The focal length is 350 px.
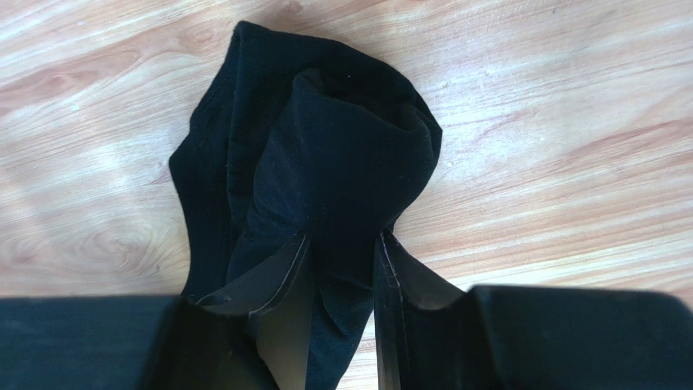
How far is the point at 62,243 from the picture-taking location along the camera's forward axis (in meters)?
0.227

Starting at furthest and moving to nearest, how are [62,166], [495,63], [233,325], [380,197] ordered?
[62,166] > [495,63] > [380,197] > [233,325]

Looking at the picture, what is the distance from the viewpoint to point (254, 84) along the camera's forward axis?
6.27 inches

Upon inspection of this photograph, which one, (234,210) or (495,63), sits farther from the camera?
(234,210)

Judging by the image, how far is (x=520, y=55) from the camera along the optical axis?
15.4cm

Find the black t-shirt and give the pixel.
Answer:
(341, 138)

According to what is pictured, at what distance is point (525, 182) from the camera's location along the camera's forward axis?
0.573ft

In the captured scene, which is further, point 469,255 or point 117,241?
point 117,241

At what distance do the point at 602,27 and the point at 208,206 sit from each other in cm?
20.5

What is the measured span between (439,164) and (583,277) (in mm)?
104

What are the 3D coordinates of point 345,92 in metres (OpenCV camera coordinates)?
(0.002, -0.045, 0.156)

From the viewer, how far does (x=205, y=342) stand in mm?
42

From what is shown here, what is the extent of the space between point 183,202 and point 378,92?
12.2 cm

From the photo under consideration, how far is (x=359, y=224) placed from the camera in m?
0.137

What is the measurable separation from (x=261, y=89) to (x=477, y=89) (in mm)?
100

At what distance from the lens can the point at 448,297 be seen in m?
0.073

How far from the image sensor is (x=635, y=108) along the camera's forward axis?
156mm

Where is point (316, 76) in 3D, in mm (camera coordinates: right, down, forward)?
(-11, -50, 150)
